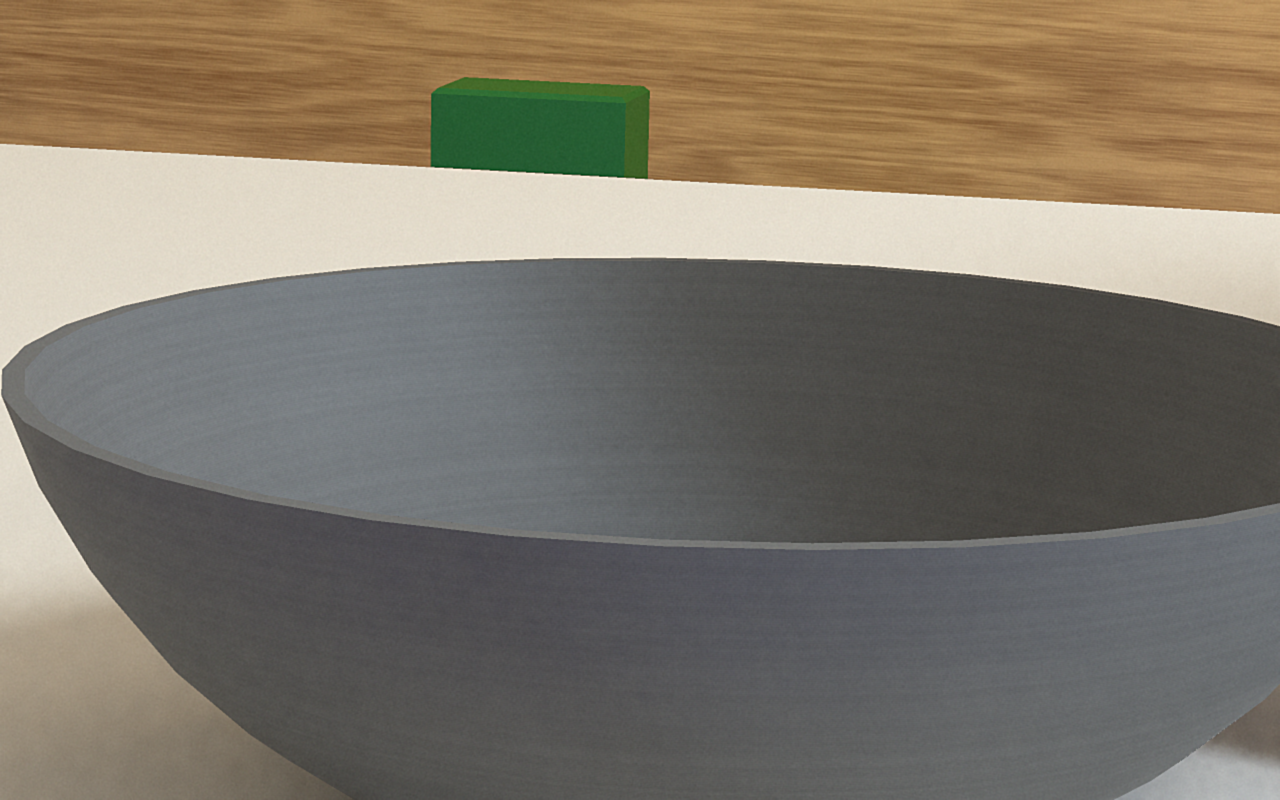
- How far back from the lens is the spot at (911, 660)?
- It's about 39.4 cm away.
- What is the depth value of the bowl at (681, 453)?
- Close to 55.9 cm.
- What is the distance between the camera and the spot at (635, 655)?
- Approximately 39.2 cm.
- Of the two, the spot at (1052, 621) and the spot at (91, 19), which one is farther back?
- Farther: the spot at (91, 19)
